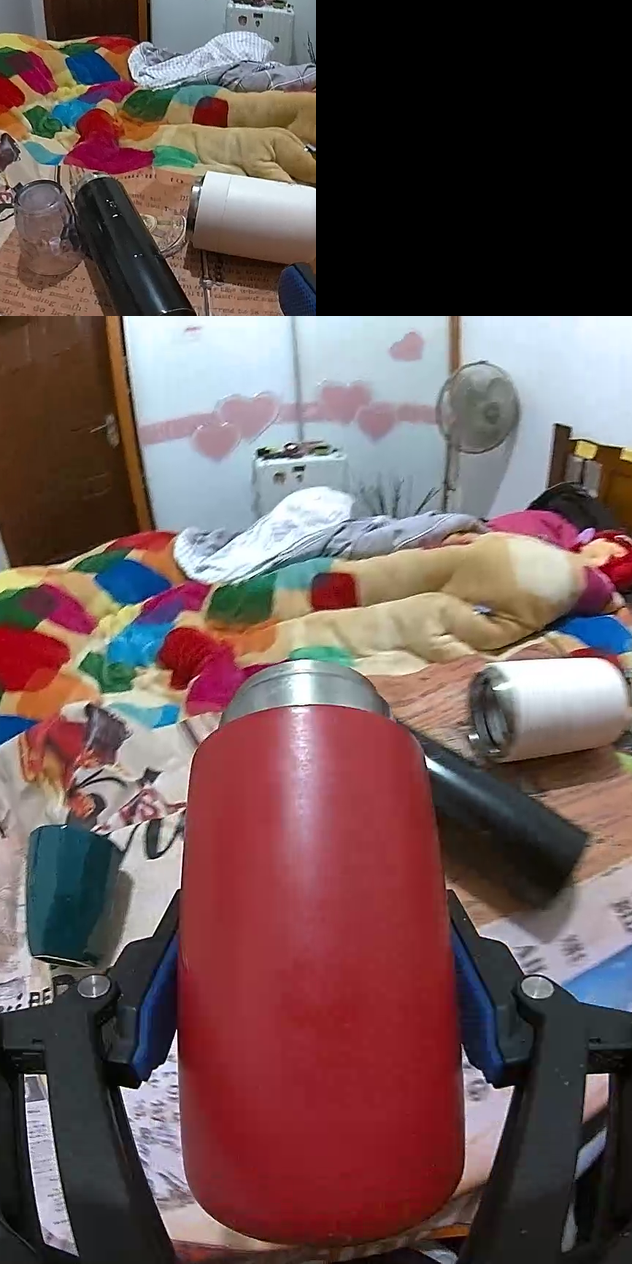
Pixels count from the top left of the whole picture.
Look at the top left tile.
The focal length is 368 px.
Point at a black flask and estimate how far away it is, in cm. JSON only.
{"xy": [133, 264], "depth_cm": 31.0}
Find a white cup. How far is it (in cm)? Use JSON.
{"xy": [261, 216], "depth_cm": 32.7}
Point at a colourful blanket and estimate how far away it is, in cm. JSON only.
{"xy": [133, 110], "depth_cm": 86.3}
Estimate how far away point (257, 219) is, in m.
0.327
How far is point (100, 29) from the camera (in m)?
2.809
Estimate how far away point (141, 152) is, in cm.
73.2
